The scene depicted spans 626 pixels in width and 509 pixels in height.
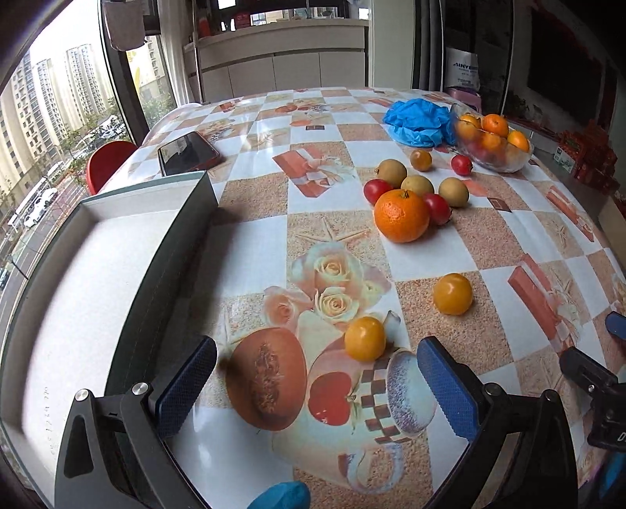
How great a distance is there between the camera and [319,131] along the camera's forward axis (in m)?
0.282

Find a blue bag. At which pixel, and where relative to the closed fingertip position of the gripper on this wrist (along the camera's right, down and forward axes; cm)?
(415,121), offset (12.5, -21.8, 11.5)

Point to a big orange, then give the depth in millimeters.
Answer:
[401,215], 138 millimeters

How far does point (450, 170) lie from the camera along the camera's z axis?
0.713ft

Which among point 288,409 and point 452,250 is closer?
point 288,409

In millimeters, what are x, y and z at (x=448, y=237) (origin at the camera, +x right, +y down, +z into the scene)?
(98, -23, 158)

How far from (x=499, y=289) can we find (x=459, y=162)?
145mm

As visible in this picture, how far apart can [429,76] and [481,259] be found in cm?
160.8

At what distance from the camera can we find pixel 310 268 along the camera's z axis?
5.81 inches

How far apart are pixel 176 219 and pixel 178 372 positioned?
0.096m

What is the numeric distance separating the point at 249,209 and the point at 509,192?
27.6 centimetres

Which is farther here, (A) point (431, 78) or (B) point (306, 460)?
(A) point (431, 78)

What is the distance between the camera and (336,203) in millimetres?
184

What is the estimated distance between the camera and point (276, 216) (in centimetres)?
17.9

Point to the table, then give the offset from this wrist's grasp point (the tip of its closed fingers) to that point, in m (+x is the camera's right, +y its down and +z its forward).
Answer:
(254, 243), offset (-0.042, -0.052, 0.033)

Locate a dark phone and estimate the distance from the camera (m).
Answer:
[188, 153], 0.264 m

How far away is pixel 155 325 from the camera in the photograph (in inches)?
4.44

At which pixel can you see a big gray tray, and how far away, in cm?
(117, 274), 15.1 cm

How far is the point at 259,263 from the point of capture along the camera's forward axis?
0.152 metres

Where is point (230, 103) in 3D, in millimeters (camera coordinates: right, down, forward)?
(-202, -390, 451)

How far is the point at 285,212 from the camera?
0.181 m

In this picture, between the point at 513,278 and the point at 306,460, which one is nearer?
the point at 306,460
